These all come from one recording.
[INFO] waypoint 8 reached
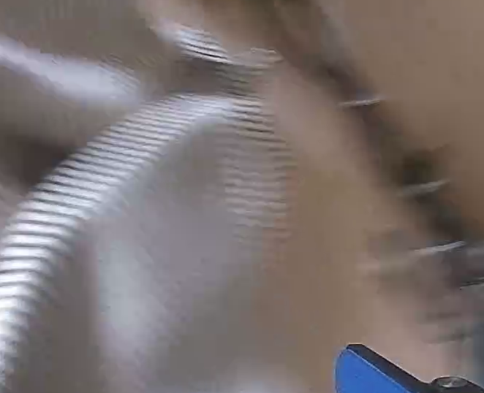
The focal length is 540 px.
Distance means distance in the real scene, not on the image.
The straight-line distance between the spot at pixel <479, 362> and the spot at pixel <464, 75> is eight inches.
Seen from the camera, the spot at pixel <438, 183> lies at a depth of fifteen inches.
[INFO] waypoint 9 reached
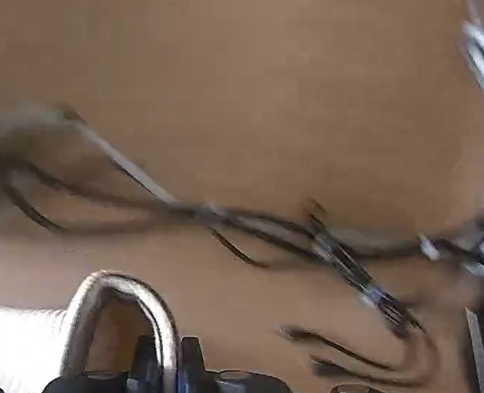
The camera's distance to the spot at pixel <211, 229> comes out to fifteen inches.
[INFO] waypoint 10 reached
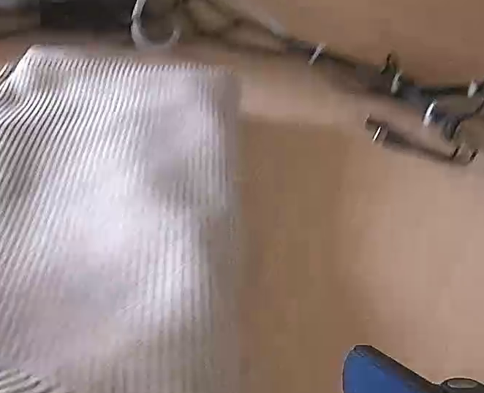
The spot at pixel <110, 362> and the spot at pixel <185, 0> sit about fifteen inches from each other.
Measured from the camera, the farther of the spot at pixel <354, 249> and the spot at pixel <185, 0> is the spot at pixel <185, 0>.
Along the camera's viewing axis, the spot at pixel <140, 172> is eleven inches out.
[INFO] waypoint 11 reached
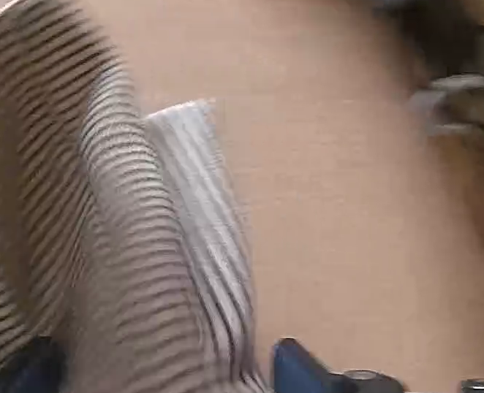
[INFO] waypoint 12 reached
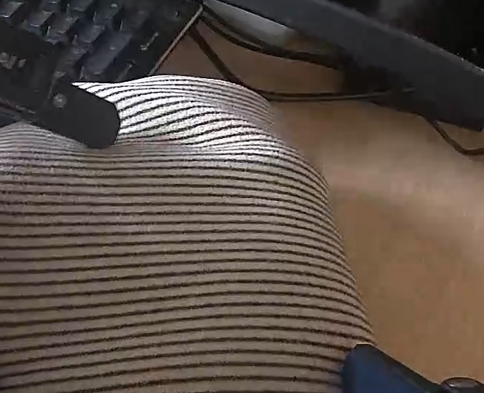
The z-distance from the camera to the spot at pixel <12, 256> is five inches.
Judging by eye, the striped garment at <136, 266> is five inches from the camera.
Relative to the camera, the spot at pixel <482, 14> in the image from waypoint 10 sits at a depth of seventeen inches.
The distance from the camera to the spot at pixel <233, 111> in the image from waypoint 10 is thirteen inches.
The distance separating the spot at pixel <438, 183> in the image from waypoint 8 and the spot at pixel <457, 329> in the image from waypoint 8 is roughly five inches.
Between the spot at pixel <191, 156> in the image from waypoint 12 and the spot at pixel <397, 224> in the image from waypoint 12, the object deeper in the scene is the spot at pixel <397, 224> in the image from waypoint 12.
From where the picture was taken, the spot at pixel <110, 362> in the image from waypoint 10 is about seven inches away.
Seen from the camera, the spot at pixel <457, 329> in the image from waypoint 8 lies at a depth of twelve inches.
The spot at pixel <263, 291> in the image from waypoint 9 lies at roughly fourteen inches from the camera.
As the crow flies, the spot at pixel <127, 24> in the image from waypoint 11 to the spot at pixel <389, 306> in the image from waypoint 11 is eight inches.
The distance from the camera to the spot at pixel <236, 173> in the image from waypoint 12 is six inches.
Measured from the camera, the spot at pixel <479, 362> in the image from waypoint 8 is eleven inches away.
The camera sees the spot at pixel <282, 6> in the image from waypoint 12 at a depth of nine inches.
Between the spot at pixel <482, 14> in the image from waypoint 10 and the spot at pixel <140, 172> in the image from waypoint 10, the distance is fourteen inches.
